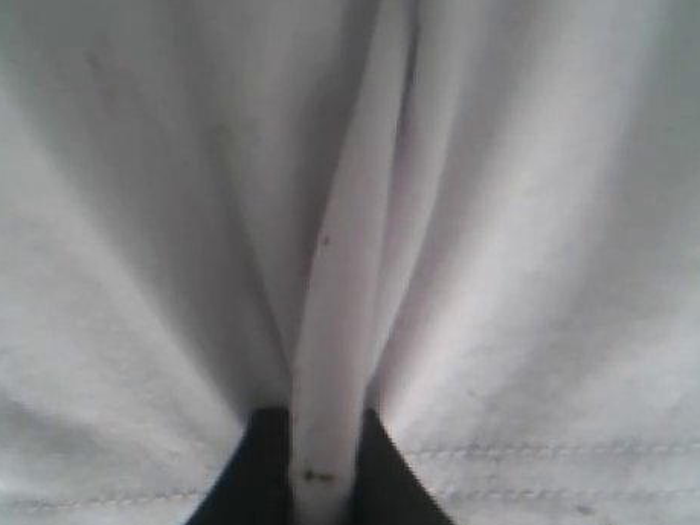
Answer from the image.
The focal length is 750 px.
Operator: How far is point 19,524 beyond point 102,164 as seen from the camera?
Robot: Estimated 24 millimeters.
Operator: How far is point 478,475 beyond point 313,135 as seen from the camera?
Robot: Estimated 21 millimeters.
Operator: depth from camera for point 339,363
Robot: Maybe 122 millimeters.
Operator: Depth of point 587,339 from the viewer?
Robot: Point 587,339 sits about 131 millimeters away.
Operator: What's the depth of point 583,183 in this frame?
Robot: I'd say 123 millimeters.
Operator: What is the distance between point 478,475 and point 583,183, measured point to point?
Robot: Around 55 millimeters.
